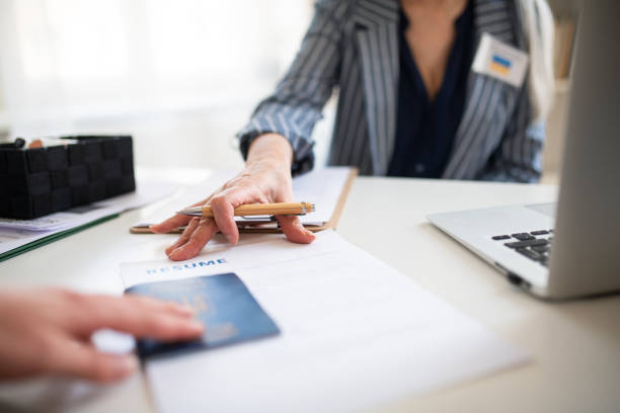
> So which is larger, the passport cover located at (212, 311) or else the pen located at (256, 210)? Reply in plain English.
That's the pen.
> I'm curious how wide the pen located at (256, 210) is. A rough figure will do. Reply in plain English.
Around 11 mm across.
> What's farther from the viewpoint: the name badge located at (500, 61) or the pen located at (256, 210)? Reply in plain English.
the name badge
> How far apart are the passport cover located at (212, 311) and the pen located at (256, 210) in real space, point to point? A rough figure will do. Reply in plain English.
Somewhere around 171 mm.
